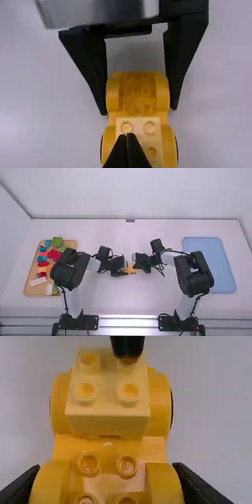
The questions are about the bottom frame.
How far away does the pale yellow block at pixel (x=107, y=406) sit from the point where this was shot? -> About 8.0 cm from the camera.
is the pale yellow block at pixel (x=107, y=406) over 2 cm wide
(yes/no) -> Yes.
